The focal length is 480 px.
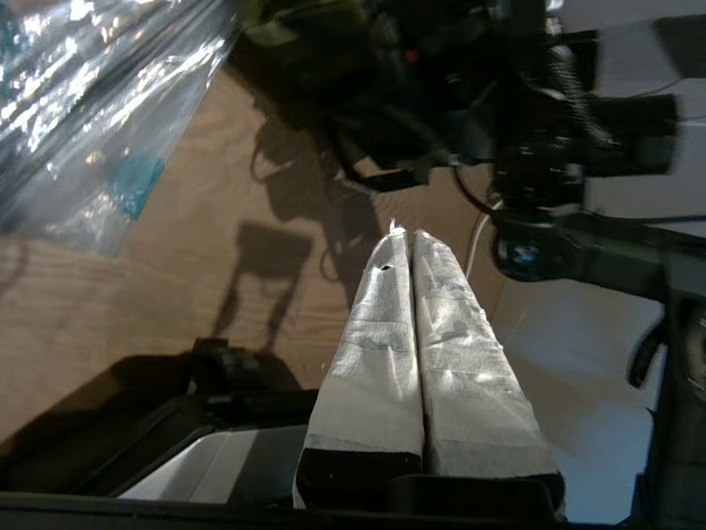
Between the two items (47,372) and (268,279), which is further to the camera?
(268,279)

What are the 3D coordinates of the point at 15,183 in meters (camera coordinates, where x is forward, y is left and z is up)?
(0.530, 0.365, 0.087)

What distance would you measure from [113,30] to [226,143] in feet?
0.63

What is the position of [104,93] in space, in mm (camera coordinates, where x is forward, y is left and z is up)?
(563, 286, 197)

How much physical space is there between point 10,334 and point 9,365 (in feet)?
0.13

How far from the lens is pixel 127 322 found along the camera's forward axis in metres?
0.68

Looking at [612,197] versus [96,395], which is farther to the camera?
[612,197]

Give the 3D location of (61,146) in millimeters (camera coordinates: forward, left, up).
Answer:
(549, 326, 132)

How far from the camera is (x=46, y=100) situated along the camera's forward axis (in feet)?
1.74

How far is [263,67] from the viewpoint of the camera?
70.2 centimetres

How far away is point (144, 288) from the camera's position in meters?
0.68

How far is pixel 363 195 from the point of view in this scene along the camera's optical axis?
2.909 ft

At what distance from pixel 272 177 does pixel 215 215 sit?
10.9 cm

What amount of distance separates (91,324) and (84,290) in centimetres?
4.9

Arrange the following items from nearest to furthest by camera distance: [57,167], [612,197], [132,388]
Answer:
[57,167], [132,388], [612,197]

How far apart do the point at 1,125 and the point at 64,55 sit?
0.10 metres

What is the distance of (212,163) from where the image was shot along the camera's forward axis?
2.289ft

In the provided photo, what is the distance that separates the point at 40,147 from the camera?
53.4cm

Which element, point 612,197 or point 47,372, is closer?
point 47,372

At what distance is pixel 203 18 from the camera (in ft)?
1.98

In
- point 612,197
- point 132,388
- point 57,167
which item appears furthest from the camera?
point 612,197

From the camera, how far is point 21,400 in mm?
607

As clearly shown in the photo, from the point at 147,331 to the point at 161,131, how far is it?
0.28 m
